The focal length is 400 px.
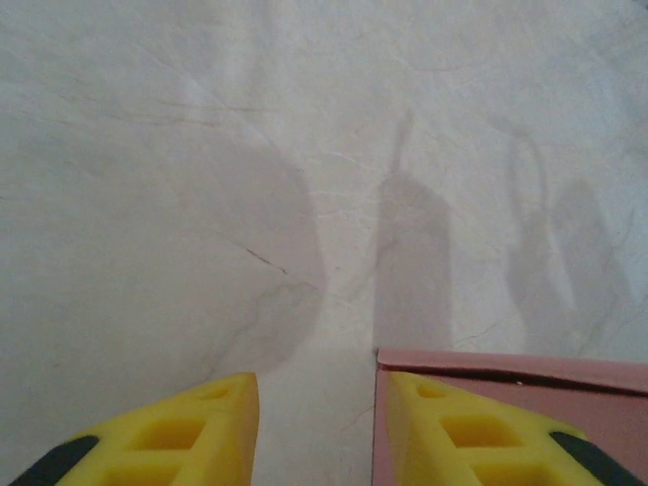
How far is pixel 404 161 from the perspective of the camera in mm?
197

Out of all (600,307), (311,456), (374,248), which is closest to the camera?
(311,456)

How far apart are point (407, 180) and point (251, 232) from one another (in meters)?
0.089

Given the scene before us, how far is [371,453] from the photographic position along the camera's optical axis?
155mm

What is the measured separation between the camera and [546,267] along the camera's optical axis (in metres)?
0.248

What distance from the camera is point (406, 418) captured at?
7.3 centimetres

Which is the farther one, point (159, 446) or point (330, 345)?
point (330, 345)

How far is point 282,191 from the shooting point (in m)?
0.157

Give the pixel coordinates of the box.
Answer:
(527, 404)

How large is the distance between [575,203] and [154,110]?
0.936 feet

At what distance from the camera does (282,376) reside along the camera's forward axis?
0.467 feet

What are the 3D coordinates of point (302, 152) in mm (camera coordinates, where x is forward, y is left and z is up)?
(166, 7, 38)

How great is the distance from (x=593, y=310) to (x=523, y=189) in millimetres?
100

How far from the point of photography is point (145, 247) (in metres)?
0.126

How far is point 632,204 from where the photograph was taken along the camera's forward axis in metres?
0.339

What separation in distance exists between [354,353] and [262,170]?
0.081 meters

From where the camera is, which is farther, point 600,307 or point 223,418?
point 600,307

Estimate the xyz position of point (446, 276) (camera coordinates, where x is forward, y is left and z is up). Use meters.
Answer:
(0.197, -0.063, -0.016)
